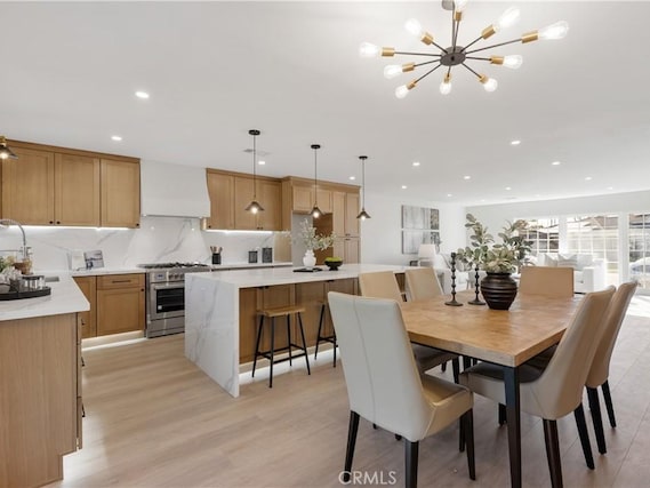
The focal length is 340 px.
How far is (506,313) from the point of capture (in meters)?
2.17

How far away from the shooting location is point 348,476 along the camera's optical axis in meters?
1.78

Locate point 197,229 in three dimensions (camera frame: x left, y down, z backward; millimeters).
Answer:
(2043, -238, -5440)

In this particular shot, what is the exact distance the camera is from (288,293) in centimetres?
347

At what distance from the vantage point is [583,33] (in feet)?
6.36

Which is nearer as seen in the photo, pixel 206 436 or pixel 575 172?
pixel 206 436

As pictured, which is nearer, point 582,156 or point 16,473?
point 16,473

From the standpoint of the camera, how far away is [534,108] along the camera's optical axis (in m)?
3.00

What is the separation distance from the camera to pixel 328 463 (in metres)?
1.91

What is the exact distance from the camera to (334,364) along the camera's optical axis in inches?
134

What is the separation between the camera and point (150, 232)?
5.04 m

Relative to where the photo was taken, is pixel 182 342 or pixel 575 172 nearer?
pixel 182 342

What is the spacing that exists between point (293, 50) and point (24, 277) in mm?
2150

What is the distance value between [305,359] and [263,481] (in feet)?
5.46

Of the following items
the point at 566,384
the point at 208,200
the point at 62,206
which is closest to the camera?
the point at 566,384

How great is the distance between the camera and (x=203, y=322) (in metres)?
3.28

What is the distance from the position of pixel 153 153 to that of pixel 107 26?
9.05 feet

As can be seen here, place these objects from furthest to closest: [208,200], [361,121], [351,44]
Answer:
[208,200] → [361,121] → [351,44]

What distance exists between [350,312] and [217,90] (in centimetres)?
213

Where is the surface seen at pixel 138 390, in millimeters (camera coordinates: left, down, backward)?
(1568, 1232, -2873)

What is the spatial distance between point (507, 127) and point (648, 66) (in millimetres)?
1258

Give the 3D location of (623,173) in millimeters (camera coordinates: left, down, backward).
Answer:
(-5147, -1222, -5777)

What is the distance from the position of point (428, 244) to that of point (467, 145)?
18.1 ft
